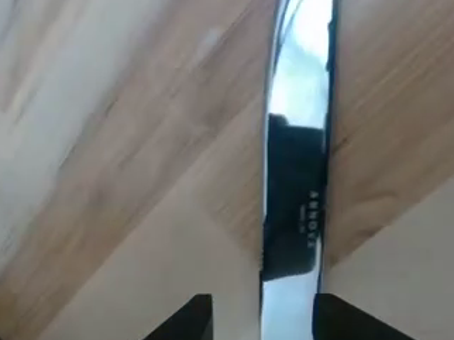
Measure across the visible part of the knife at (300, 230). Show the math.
Physical size ≈ 1.5 cm
Opposite edges: (264, 229), (324, 232)
Size in the image = √((324 - 264)² + (232 - 229)²) = 60 px
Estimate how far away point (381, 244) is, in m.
0.112
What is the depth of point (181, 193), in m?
0.123
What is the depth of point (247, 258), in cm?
12.5
